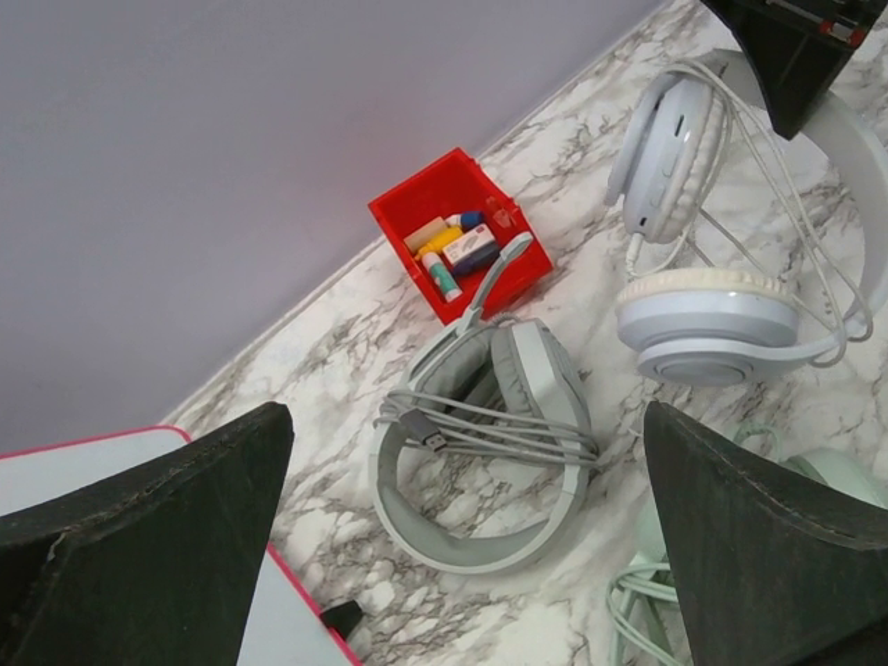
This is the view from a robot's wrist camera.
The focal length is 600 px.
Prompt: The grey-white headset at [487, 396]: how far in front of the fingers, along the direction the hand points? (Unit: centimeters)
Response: 19.4 centimeters.

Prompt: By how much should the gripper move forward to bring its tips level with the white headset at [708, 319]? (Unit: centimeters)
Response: 10.9 centimeters.

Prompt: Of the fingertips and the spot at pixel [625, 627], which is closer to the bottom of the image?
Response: The spot at pixel [625, 627].

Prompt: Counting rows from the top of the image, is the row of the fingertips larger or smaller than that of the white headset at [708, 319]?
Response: Larger.

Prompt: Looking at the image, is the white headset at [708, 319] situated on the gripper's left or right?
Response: Right.

